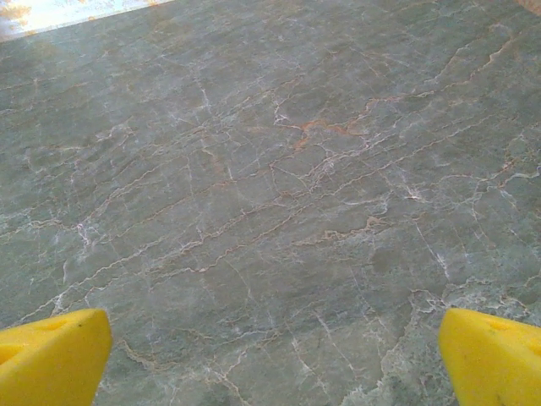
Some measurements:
Need depth of the spot at pixel (89, 224) from the camera. (in mm) Roughly is fine. Digits only.
195
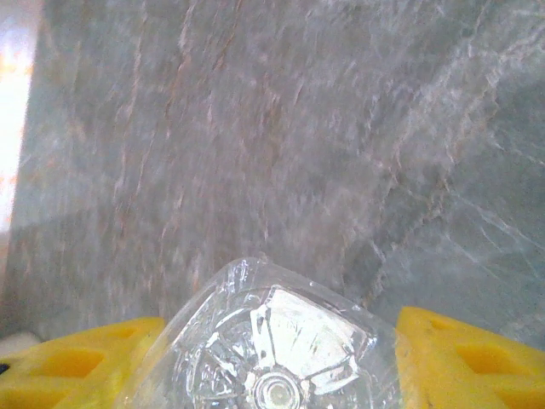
Need depth of the spot at pixel (400, 157) from the camera. (in mm) Roughly is fine. Digits only.
131
